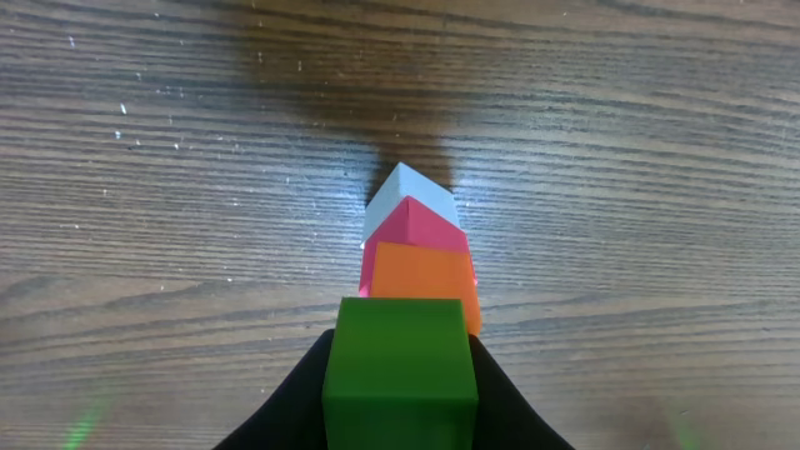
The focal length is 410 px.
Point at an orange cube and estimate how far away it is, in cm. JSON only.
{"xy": [420, 273], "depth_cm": 10.3}
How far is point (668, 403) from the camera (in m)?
0.243
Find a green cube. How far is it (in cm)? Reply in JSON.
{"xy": [401, 389], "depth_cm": 7.1}
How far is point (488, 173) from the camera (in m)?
0.159
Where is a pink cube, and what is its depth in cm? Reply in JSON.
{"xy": [413, 226], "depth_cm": 11.9}
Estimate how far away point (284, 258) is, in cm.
18.1
